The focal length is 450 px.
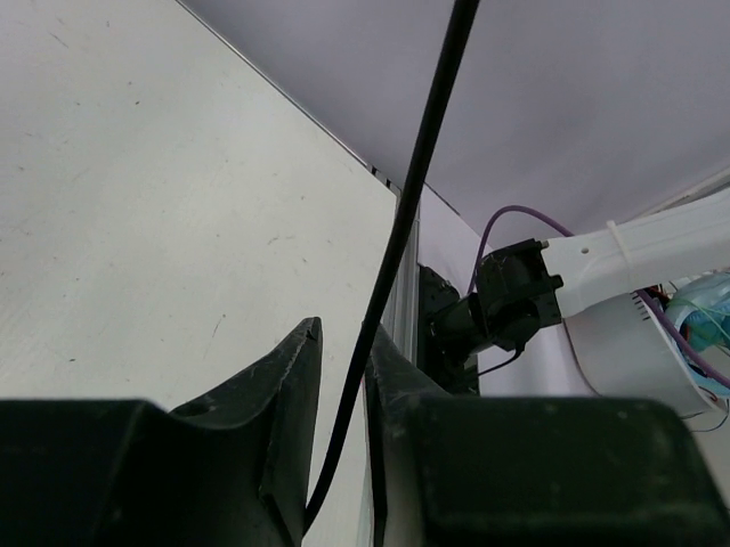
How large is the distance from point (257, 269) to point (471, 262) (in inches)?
16.33

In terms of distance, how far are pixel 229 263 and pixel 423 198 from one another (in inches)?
15.73

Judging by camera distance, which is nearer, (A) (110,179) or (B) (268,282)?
(A) (110,179)

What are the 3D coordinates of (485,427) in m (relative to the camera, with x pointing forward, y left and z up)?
(0.032, -0.009, -0.011)

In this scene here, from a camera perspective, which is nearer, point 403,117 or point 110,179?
point 110,179

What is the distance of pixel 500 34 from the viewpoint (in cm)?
55.2

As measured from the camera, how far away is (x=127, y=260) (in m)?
0.30

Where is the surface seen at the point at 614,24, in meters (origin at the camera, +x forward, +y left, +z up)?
(0.528, -0.307, 0.302)

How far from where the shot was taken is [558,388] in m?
0.70

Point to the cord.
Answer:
(423, 148)

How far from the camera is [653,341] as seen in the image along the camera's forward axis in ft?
2.31

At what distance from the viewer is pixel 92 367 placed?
0.834 feet

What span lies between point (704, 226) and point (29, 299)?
0.50m

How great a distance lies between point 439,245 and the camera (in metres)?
0.65

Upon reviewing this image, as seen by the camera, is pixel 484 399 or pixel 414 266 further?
pixel 414 266

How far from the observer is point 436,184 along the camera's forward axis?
2.335 ft

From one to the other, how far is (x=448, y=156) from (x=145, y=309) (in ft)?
1.68

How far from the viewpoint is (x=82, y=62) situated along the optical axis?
0.36 metres
